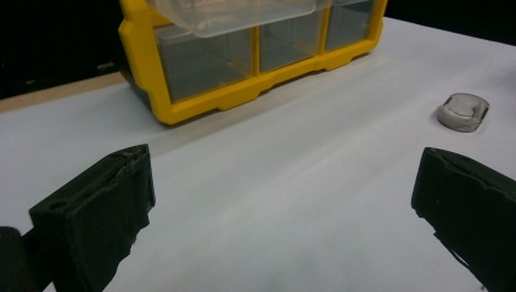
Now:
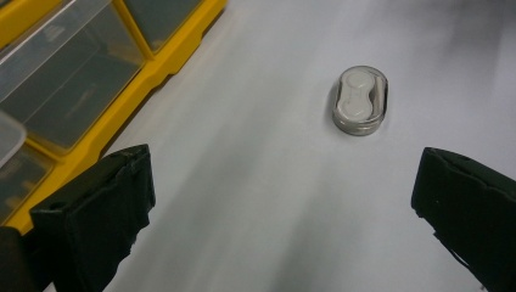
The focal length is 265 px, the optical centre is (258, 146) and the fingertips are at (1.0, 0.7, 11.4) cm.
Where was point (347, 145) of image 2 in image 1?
[446, 132]
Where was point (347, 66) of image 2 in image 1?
[459, 92]
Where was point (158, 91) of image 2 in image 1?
[313, 75]
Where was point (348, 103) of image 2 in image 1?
[454, 106]
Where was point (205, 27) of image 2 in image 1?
[355, 55]
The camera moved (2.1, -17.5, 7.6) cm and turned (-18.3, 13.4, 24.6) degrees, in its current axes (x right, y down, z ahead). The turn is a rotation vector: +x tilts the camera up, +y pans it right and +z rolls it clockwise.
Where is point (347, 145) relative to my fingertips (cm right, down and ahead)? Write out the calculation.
Match in image 1: (446, 132)
Lens distortion: small
Corrected for the turn = (446, 132) rotated by (18.3, -13.4, -24.6) degrees = (342, -14)
Disparity in y = -14 - 145 = -159 px
Pixels from centre = -14 - 146 = -160 px
Depth = (focal length × move down - pixels from centre × move ahead) / disparity = (265 × (-17.5) - (-160) × 7.6) / (-159) = (-4637.5 - (-1216)) / (-159) = -3421.5 / (-159) = 21.5 cm
Right of the camera = (x - centre x) × depth / focal length = (347 - 258) × 21.5 / 265 = 7.2 cm
Down from the camera = (y - centre y) × depth / focal length = (145 - 146) × 21.5 / 265 = -0.1 cm
Offset = (right, down, depth) - fingertips = (7.2, -0.1, 21.5) - (1.0, 0.7, 11.4) = (6.2, -0.8, 10.1) cm
Between the fingers? no
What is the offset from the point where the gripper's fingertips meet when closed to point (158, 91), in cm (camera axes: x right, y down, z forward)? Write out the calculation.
Match in image 1: (313, 75)
Lens distortion: small
Corrected for the turn = (313, 75) rotated by (18.3, -13.4, -24.6) degrees = (196, -31)
Disparity in y = -31 - 91 = -122 px
Pixels from centre = -31 - 146 = -177 px
Depth = (focal length × move down - pixels from centre × move ahead) / disparity = (265 × (-17.5) - (-177) × 7.6) / (-122) = (-4637.5 - (-1345.2)) / (-122) = -3292.3 / (-122) = 27.0 cm
Right of the camera = (x - centre x) × depth / focal length = (158 - 258) × 27.0 / 265 = -10.2 cm
Down from the camera = (y - centre y) × depth / focal length = (91 - 146) × 27.0 / 265 = -5.6 cm
Offset = (right, down, depth) - fingertips = (-10.2, -5.6, 27.0) - (1.0, 0.7, 11.4) = (-11.2, -6.3, 15.6) cm
Between the fingers? no
